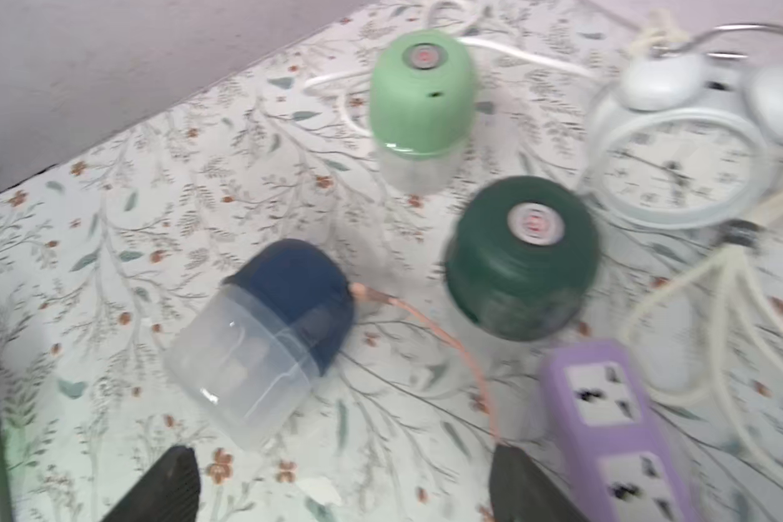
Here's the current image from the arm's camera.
[request] Estimate how much forward motion is left before the fingertips come level with the navy grinder at 288,309. Use mm. Roughly is fine.
[reply] 146 millimetres.
[request] Where is the navy grinder at 288,309 left-right relative to the gripper fingers, and how far in mm? Roughly is fine.
[reply] 36 millimetres left.
